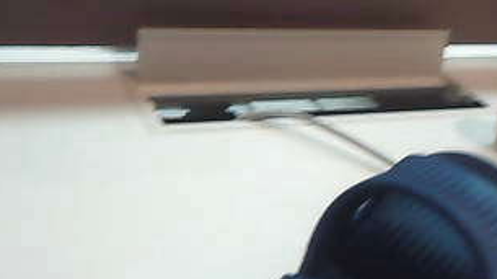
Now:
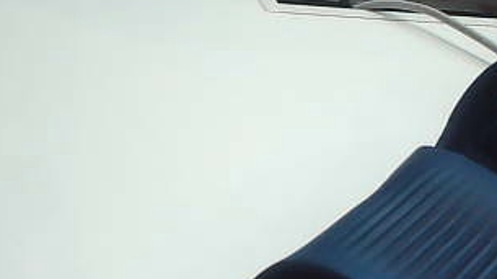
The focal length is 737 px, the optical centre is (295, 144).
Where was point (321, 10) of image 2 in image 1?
[205, 126]
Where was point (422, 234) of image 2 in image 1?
out of view
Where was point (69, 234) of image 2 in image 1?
out of view
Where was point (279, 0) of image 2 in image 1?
[165, 121]
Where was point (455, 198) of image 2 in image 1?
out of view
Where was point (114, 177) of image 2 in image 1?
out of view
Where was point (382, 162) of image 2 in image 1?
[264, 276]
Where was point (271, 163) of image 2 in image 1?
out of view
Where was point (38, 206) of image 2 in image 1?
out of view
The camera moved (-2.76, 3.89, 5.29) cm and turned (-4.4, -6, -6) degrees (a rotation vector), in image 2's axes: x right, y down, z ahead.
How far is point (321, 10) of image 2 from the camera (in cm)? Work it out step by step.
Same point in image 1: (205, 126)
Lens distortion: small
Corrected for the turn = (205, 126) rotated by (4.4, 6, 6) degrees = (288, 64)
Parallax in y = 64 − 10 = 54 px
Pixels from centre = 64 − 144 = -80 px
Depth = (focal length × move down − pixels from centre × move ahead) ÷ parallax = (737 × 3.89 − (-80) × 5.29) ÷ 54 = (2866.93 − (-423.2)) ÷ 54 = 3290.13 ÷ 54 = 60.9 cm
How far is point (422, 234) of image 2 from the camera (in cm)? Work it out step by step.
Same point in image 1: out of view, so can't triangulate
Estimated depth ≈ 28.7 cm
